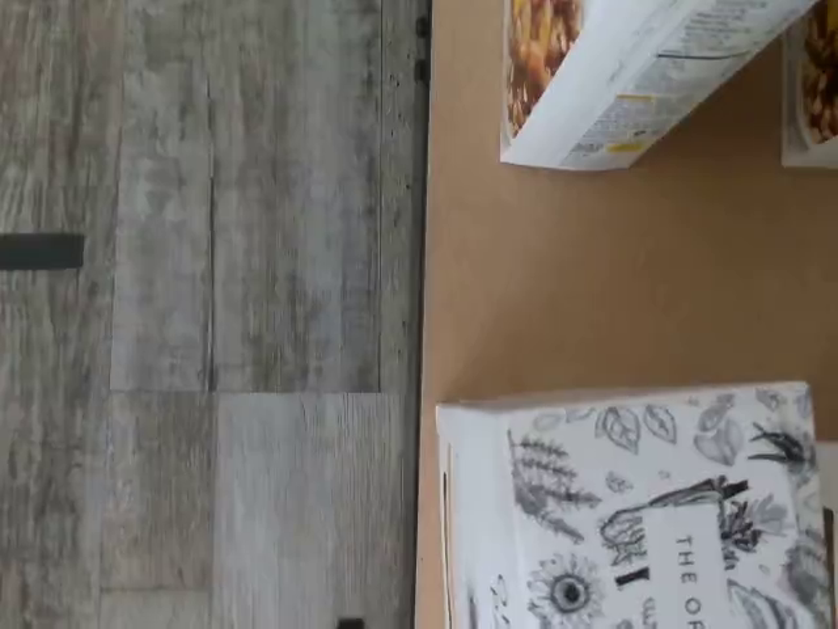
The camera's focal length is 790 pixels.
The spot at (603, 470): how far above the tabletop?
18.4 centimetres
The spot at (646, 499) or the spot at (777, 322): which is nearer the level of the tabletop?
the spot at (777, 322)
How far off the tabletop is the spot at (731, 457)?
18.5 centimetres
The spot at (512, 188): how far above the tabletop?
0.0 centimetres
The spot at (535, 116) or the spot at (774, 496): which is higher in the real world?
the spot at (774, 496)
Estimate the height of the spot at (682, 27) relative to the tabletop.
13.8 centimetres
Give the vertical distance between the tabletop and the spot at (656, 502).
18.5 centimetres
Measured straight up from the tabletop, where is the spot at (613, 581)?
18.5 centimetres
